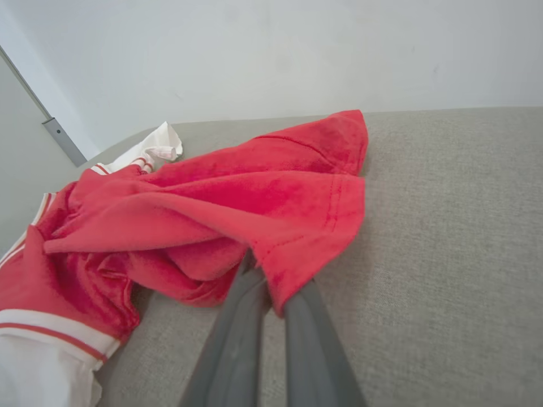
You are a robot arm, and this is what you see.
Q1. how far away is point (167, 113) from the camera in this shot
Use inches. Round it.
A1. 31 in

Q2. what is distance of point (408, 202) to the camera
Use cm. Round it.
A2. 20 cm

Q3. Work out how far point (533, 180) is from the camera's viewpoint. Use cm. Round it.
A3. 18 cm

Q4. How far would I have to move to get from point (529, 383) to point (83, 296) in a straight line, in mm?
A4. 257 mm

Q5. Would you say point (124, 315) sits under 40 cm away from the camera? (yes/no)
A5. Yes

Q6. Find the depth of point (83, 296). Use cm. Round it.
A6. 19 cm

